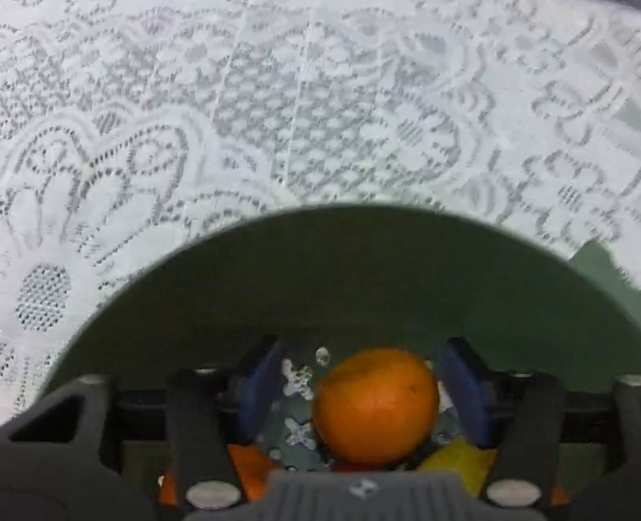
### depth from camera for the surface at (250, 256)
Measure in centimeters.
15.6

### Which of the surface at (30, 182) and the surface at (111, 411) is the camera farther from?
surface at (30, 182)

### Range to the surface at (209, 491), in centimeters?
5.9

